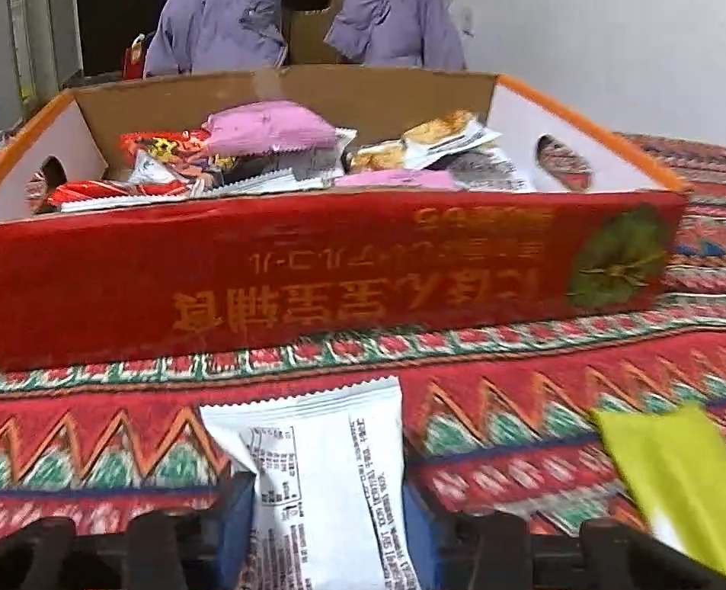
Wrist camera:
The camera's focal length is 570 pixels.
Prompt: The point at 396,354 — depth?
A: 0.090 m
B: 0.235 m
C: 0.145 m
D: 0.379 m
Response: B

Prompt: The point at 177,495 — depth?
A: 0.169 m
B: 0.093 m
Response: A

Prompt: The point at 107,38 — depth?
A: 1.287 m
B: 3.913 m
C: 2.244 m
Response: B

Prompt: The point at 697,367 — depth?
A: 0.036 m
B: 0.128 m
C: 0.068 m
D: 0.241 m
Response: D

Prompt: The point at 486,0 — depth?
A: 0.739 m
B: 3.127 m
C: 1.521 m
D: 6.432 m
Response: C

